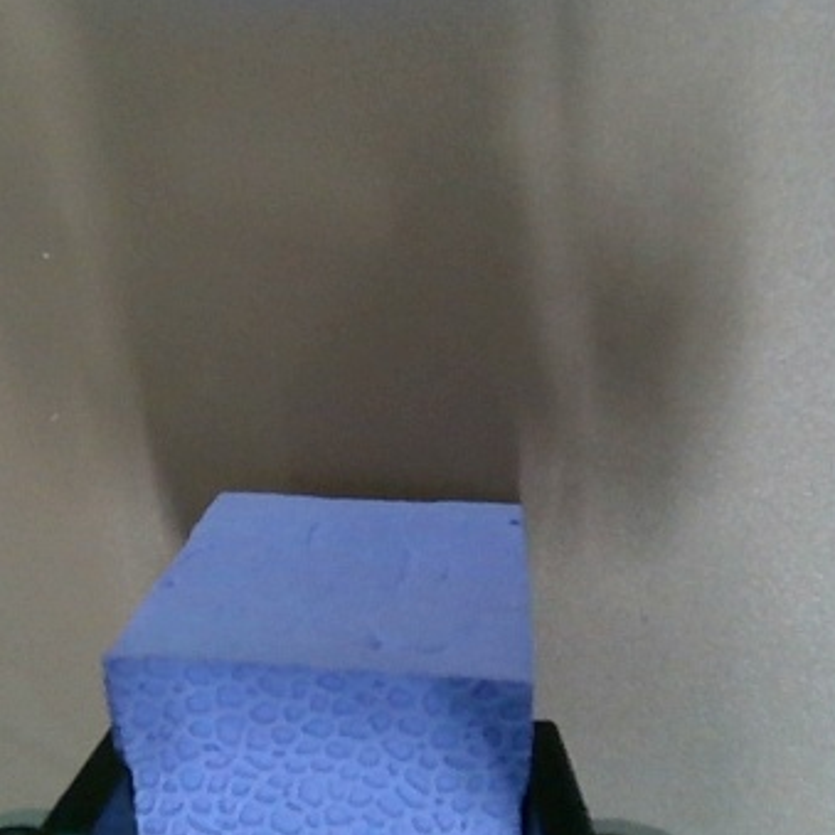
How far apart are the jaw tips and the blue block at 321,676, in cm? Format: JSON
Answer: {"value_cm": 4.8}
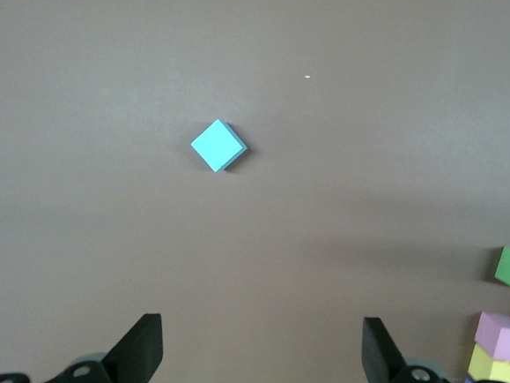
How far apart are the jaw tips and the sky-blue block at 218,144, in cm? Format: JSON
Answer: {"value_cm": 41.3}
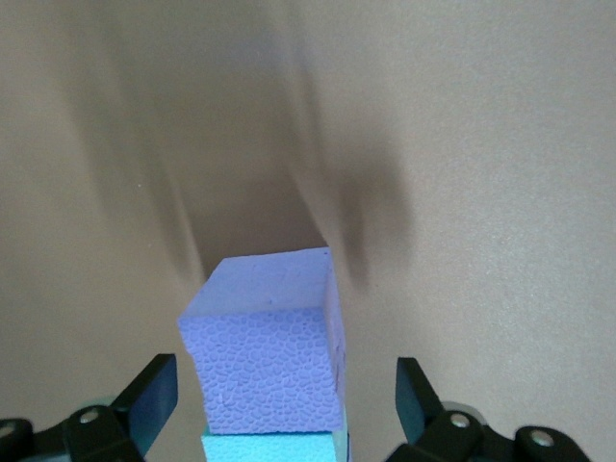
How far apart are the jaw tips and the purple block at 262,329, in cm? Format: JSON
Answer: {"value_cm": 3.7}
